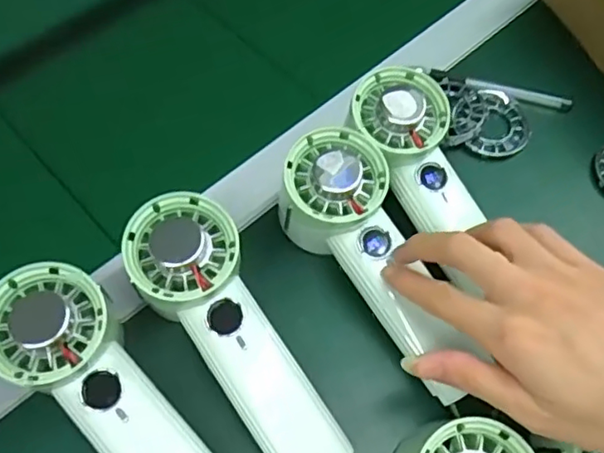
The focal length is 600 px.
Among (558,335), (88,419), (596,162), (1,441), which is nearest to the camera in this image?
(558,335)

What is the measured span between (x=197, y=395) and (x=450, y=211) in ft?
0.628

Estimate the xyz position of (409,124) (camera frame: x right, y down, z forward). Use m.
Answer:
(0.068, -0.064, 0.376)

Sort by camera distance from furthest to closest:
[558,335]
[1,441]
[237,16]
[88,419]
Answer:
[237,16] → [1,441] → [88,419] → [558,335]

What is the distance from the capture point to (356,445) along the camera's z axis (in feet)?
1.139

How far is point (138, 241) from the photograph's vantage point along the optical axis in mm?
338

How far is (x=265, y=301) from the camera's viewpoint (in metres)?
0.380

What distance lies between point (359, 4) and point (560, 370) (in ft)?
1.230

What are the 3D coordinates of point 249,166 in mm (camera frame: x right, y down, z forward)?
(-37, -42, 416)

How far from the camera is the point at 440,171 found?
0.384 metres

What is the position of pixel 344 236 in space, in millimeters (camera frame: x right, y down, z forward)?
(26, 6, 364)

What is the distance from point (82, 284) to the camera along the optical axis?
1.078 ft

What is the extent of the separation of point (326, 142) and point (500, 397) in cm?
17.9

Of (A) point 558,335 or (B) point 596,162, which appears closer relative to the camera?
(A) point 558,335

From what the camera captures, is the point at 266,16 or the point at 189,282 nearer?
the point at 189,282

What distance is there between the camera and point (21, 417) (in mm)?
363

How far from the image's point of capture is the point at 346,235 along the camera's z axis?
364 mm

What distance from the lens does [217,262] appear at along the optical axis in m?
0.344

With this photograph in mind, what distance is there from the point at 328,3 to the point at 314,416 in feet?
1.196

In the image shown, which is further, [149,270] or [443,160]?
[443,160]

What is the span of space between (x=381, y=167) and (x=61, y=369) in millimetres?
211

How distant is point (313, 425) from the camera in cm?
32.8

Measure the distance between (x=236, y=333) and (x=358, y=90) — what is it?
0.172 meters
